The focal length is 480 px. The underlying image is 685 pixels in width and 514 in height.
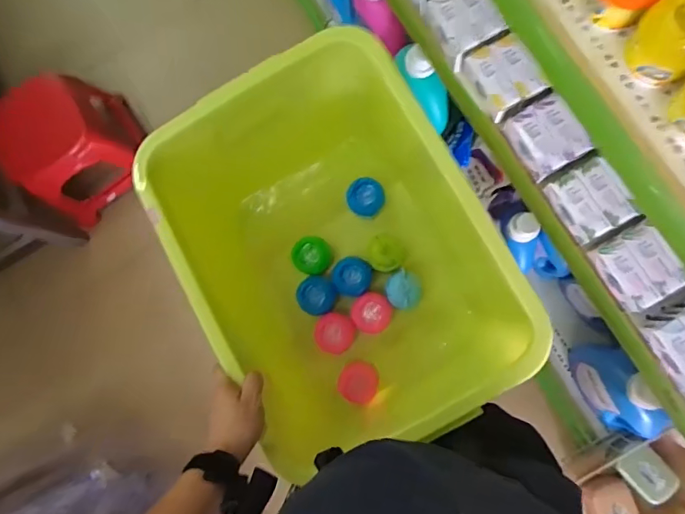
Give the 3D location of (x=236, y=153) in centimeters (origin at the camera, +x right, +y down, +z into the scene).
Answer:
(-15.7, -15.3, 71.6)

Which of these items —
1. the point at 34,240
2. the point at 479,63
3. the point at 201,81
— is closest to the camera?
the point at 479,63

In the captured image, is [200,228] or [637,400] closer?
[200,228]

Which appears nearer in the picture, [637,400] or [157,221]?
[157,221]

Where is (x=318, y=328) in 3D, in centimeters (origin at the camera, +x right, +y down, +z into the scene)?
(-4.0, 12.2, 81.9)

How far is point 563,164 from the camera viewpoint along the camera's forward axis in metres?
0.69

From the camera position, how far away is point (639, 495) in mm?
1002

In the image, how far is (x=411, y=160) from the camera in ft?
2.80

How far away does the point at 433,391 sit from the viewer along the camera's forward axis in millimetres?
782

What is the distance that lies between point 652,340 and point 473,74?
46.3 cm

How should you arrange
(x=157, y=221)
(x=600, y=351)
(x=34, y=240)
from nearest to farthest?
(x=157, y=221) < (x=600, y=351) < (x=34, y=240)

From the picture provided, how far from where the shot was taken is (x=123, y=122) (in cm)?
135.9

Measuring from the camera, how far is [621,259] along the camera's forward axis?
0.66 metres

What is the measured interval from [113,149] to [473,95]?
3.299 ft

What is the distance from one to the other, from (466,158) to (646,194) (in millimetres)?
541

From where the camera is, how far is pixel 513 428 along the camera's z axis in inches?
30.53

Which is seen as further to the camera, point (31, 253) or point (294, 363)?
point (31, 253)

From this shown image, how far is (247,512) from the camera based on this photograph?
52.3 centimetres

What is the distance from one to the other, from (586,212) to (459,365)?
0.31 m

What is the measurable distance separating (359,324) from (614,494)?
0.67 meters

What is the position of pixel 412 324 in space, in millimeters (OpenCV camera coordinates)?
(119, 114, 821)

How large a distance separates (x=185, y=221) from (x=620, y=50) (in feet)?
1.85

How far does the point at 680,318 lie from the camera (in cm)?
64.0
